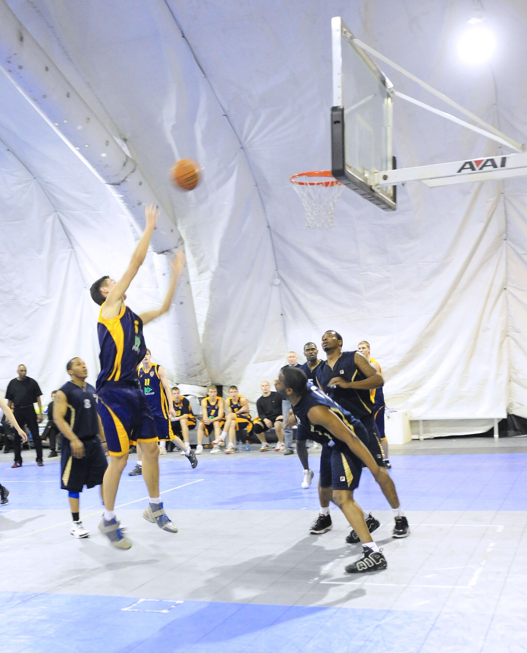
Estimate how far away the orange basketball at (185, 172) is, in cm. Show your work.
Edge pixels: (185, 158), (185, 190)
Physical size: about 31.5 cm
Size in the image = 190 - 158 = 32 px
Focal length: about 670 px
Depth = focal length * physical size / size in the image = 670 * 31.5 / 32 = 659.5 cm
